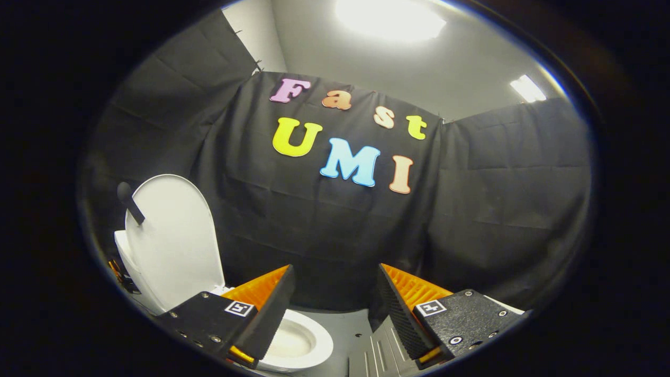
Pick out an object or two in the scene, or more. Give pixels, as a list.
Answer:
- glossy white bowl [301,341]
- grey floor [354,328]

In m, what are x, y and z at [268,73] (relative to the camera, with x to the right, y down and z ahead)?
(-0.588, -1.147, 1.094)

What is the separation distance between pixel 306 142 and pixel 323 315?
1.382 m

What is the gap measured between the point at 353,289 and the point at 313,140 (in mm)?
1192

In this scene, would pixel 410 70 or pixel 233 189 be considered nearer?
pixel 233 189

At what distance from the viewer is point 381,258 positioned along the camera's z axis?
104.7cm

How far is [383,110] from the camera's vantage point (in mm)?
1219

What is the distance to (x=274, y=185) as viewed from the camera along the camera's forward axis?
1022mm

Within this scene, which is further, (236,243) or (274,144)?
(274,144)

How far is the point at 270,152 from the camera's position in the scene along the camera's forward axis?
41.60 inches

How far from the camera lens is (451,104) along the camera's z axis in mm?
1387

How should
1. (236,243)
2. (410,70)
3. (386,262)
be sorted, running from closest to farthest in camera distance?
1. (236,243)
2. (386,262)
3. (410,70)

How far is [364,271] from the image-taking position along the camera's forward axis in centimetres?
101.6

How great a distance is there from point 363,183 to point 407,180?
32.9 centimetres

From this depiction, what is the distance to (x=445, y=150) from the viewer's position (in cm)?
114.9

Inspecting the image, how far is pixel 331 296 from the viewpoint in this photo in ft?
3.165

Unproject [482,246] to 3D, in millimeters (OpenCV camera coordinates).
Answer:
(778, 343, 612)

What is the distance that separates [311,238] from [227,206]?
57.8 cm
